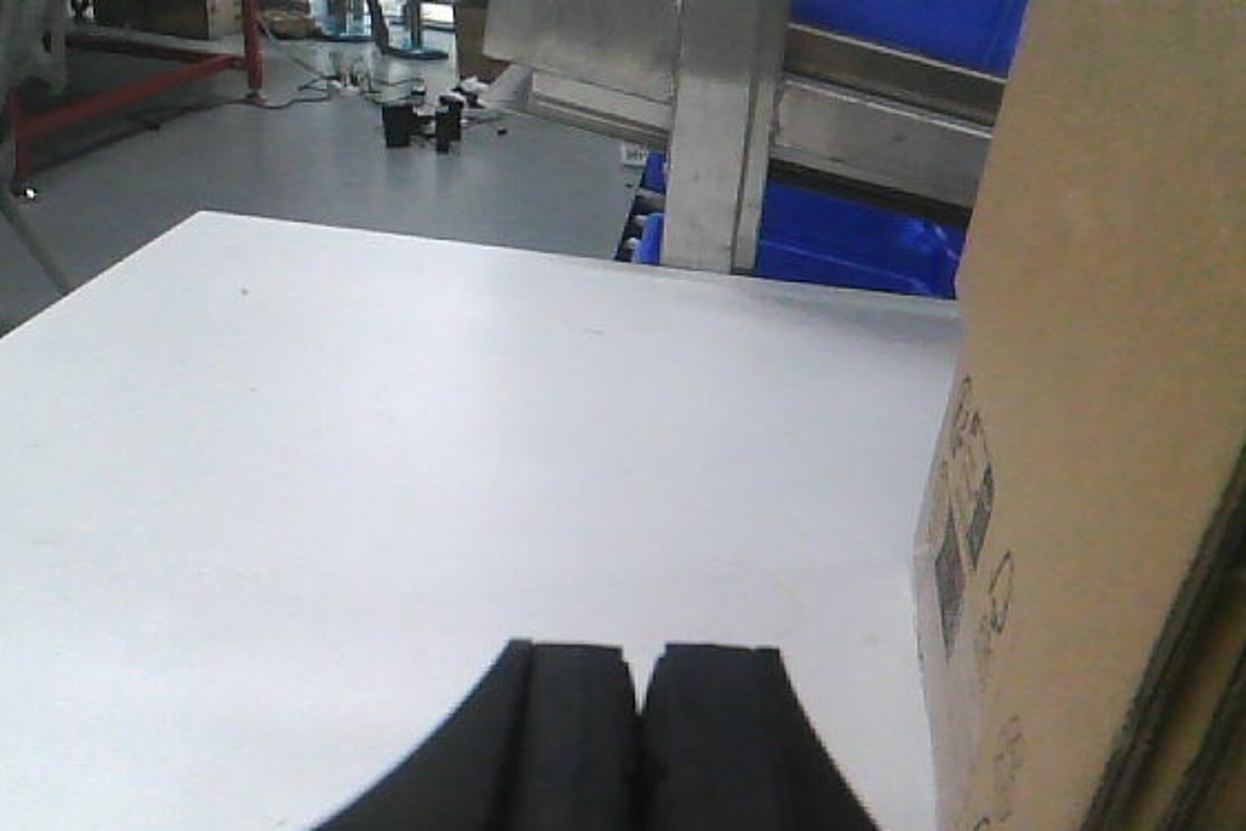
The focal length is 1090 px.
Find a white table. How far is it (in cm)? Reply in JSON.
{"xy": [376, 492], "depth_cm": 46.5}
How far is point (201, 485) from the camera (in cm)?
45.3
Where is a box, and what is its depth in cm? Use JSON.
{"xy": [1142, 445], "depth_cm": 17.0}
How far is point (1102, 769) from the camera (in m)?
0.17
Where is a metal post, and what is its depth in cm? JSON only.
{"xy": [722, 136], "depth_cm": 70.8}
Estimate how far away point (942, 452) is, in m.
0.38
